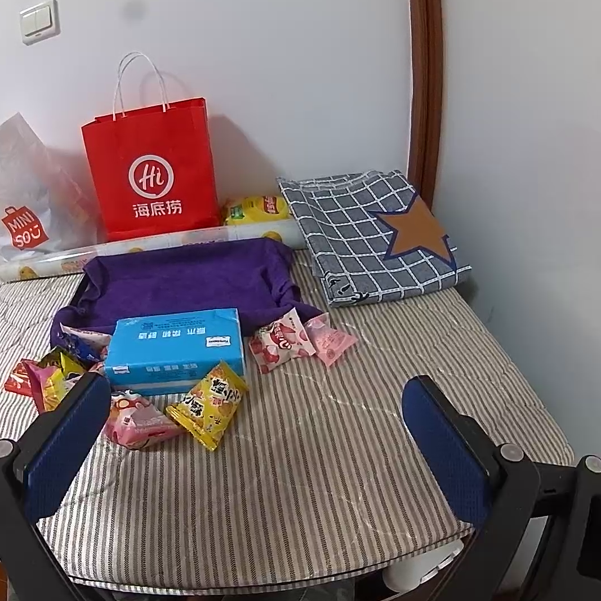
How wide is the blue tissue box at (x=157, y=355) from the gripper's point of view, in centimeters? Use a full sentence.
To grasp the blue tissue box at (x=157, y=355), the gripper must open about 9.3 cm.
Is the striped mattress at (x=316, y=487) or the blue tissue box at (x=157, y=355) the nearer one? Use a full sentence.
From the camera's viewpoint, the closer of the striped mattress at (x=316, y=487) and the blue tissue box at (x=157, y=355) is the striped mattress.
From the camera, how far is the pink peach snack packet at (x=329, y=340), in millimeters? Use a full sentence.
The estimated depth of the pink peach snack packet at (x=329, y=340) from the camera is 409 mm.
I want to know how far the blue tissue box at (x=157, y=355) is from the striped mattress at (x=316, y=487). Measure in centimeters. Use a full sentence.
The blue tissue box at (x=157, y=355) and the striped mattress at (x=316, y=487) sit about 21.2 cm from each other.
